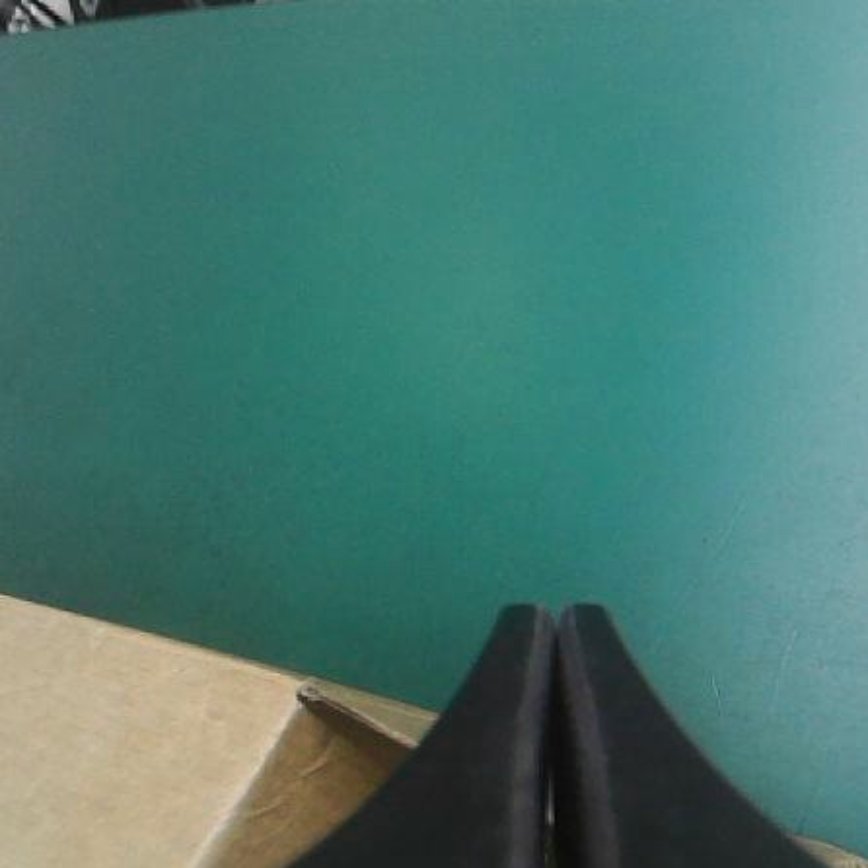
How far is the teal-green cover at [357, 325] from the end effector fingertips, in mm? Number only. 397
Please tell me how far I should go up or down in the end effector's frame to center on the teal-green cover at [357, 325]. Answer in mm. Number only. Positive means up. -57
